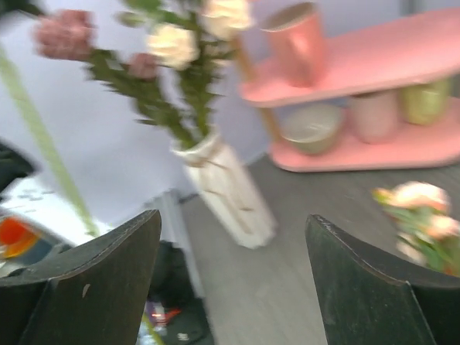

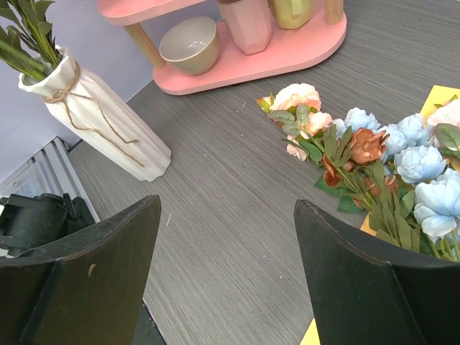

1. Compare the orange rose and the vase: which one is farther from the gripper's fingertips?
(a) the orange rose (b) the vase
b
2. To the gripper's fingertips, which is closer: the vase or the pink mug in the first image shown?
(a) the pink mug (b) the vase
b
